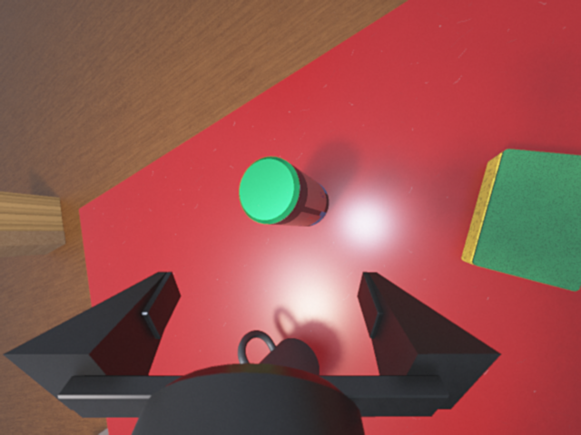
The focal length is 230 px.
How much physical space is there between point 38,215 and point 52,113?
2.930 ft

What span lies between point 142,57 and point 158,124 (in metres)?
0.502

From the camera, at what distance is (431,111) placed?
0.902ft

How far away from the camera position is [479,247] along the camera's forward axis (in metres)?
0.217

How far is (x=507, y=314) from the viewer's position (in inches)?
9.34

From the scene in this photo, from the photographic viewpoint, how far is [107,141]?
5.116 feet

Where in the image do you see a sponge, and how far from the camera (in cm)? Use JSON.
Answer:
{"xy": [529, 218], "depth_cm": 20.4}

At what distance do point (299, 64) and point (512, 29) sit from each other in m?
0.935

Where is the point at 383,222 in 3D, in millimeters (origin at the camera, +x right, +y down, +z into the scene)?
(117, 6, 289)

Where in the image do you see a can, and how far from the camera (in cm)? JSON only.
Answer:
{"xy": [281, 194], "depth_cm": 21.1}

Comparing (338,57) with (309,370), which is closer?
(309,370)

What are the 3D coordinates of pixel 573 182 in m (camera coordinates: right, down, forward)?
(0.239, -0.030, 0.195)

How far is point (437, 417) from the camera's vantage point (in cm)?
25.6

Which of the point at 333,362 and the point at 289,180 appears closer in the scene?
the point at 289,180

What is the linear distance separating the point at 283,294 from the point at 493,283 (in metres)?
0.246

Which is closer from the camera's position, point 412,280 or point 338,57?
point 412,280

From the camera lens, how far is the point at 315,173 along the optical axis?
0.328 meters

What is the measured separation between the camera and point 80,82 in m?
1.738

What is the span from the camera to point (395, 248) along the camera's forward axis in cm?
28.2
